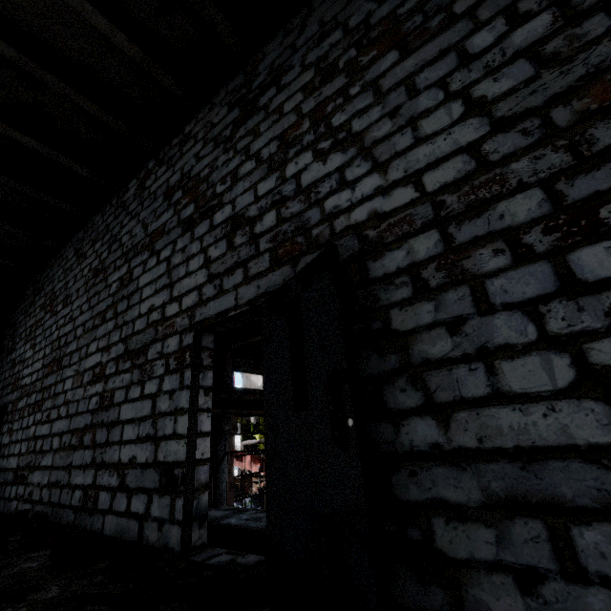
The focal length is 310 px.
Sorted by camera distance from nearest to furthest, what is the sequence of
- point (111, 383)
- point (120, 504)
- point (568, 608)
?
point (568, 608)
point (120, 504)
point (111, 383)

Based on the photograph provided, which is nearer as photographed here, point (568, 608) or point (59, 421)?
point (568, 608)

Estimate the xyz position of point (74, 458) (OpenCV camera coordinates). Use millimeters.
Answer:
(-3502, 2328, 4641)

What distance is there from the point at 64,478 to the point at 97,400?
1.28 metres

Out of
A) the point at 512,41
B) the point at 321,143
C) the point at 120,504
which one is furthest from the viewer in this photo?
the point at 120,504

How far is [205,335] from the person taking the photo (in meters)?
3.79

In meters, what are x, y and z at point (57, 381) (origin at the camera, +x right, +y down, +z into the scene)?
(-4.85, 1.49, 5.98)

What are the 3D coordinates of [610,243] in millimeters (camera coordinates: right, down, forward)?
(1600, -323, 1603)

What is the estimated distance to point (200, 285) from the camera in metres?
3.85

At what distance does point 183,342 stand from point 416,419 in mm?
2846

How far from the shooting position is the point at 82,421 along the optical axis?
483cm

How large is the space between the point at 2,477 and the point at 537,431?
9.46m

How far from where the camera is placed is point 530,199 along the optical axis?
188 cm

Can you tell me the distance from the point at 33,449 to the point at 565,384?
26.4 ft

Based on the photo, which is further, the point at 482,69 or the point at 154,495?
the point at 154,495

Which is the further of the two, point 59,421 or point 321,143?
point 59,421

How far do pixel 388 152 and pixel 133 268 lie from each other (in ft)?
15.0

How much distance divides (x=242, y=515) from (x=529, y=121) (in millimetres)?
5210

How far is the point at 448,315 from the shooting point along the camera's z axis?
6.52 feet

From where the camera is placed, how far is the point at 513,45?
2219 mm

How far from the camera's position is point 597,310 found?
156cm

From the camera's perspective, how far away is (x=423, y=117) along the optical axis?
252 cm

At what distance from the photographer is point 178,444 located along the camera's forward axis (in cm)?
328
